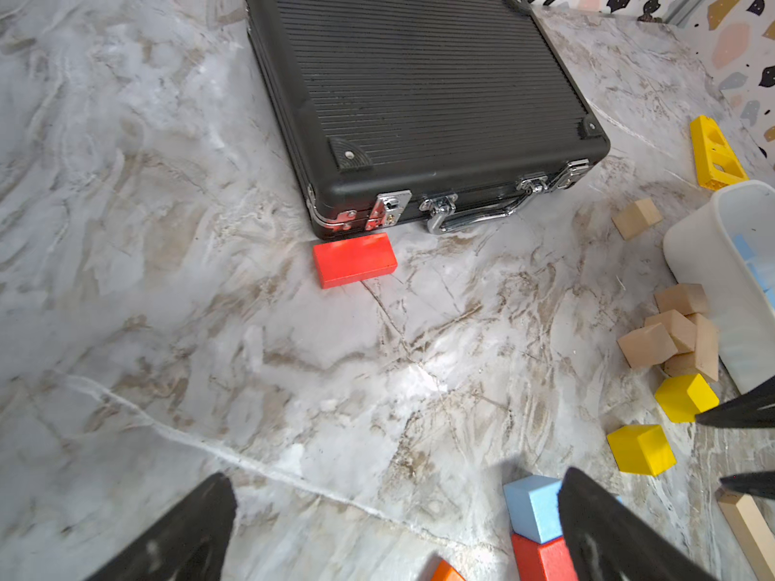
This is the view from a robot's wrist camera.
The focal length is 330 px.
how far up or down should you move the gripper, in its own frame, to line up on the ribbed black case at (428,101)?
4.1 inches up.
Which is closest to the pincers, the blue cube at (529,493) or the white tub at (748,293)?
The blue cube.
State the lateral offset of the ribbed black case with respect to the gripper tips.
1.0 inches to the right.
